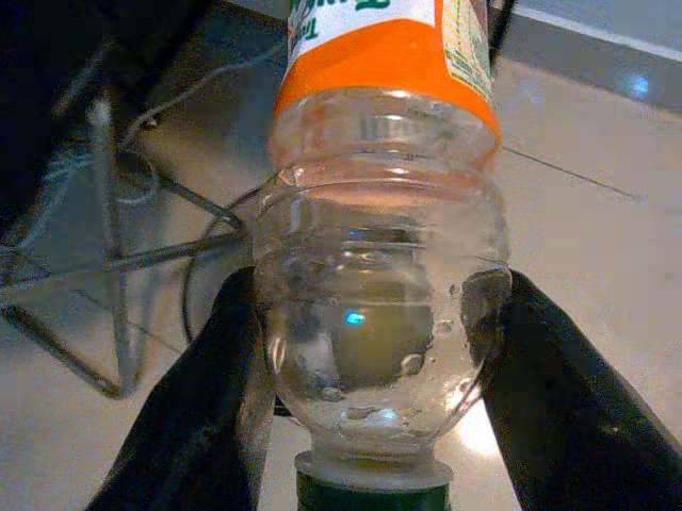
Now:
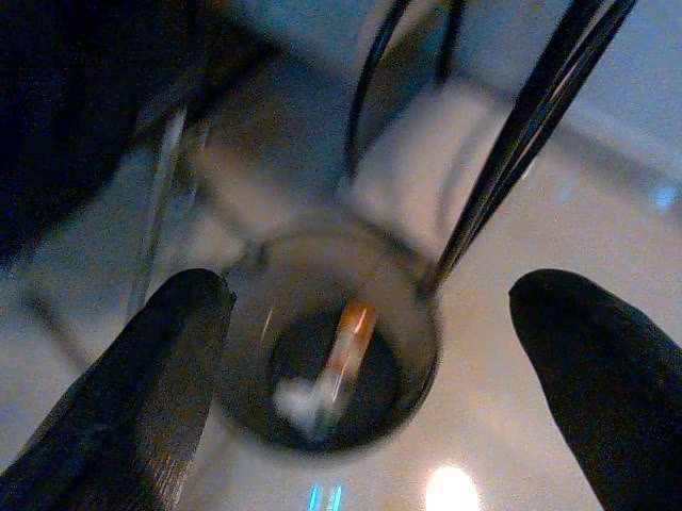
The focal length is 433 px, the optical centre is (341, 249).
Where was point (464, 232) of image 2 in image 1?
hidden
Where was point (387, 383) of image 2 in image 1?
hidden
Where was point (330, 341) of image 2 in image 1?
hidden
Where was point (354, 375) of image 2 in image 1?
hidden
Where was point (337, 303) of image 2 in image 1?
hidden
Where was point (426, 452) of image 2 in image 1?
hidden
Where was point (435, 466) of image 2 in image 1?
hidden
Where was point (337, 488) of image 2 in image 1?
hidden
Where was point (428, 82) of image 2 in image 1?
hidden
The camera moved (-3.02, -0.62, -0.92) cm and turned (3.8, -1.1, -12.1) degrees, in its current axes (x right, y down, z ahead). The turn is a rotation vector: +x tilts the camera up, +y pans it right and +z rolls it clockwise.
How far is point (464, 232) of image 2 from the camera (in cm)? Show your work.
In image 1: hidden, so can't triangulate
Estimated depth ≈ 51.0 cm
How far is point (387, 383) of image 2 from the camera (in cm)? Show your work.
In image 1: hidden, so can't triangulate
Estimated depth ≈ 63.8 cm
